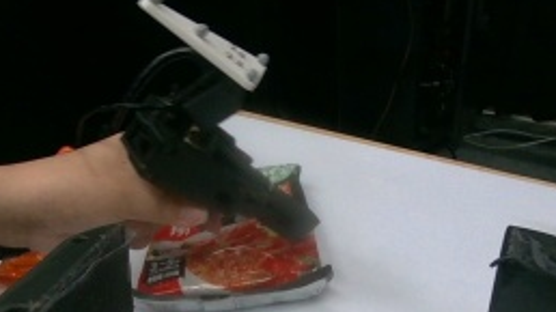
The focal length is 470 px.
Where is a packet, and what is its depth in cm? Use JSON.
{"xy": [231, 267], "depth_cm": 34.4}
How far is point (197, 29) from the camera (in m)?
0.251
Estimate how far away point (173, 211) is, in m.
0.297
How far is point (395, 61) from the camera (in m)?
1.577
